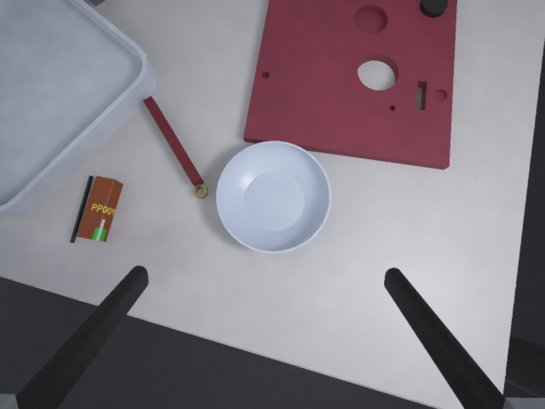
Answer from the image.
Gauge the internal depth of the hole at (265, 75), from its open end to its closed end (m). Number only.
0.006
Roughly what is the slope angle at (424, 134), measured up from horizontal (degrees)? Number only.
0
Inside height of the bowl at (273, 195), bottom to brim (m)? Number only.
0.024
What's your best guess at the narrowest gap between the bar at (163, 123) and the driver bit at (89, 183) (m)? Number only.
0.084
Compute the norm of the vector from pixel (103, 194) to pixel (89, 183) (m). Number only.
0.033
